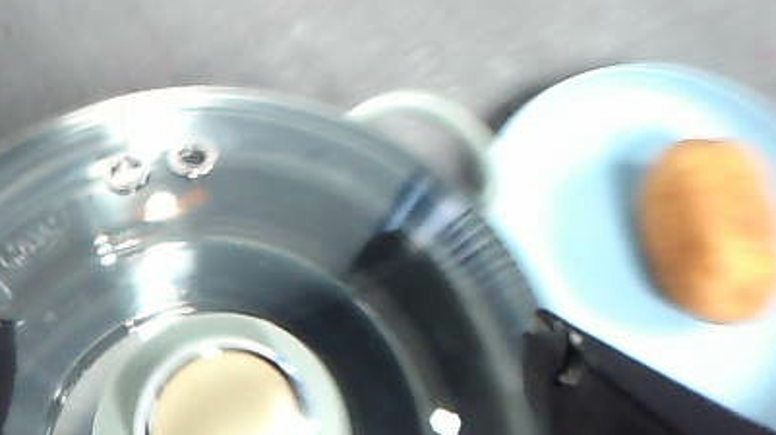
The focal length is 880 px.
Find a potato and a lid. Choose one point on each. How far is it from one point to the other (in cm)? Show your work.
Potato: pixel (709, 217), depth ≈ 41.0 cm
Lid: pixel (269, 426), depth ≈ 23.3 cm
Gap across the image ≈ 20.8 cm
Depth gap = 41.0 − 23.3 = 17.7 cm
Total distance = √(gap across the image² + depth gap²) = √(20.8² + 17.7²) = 27.3 cm
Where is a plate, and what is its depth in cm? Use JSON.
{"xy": [571, 159], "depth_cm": 47.1}
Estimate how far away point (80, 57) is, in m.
0.47
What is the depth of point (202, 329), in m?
0.24
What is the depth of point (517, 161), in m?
0.46
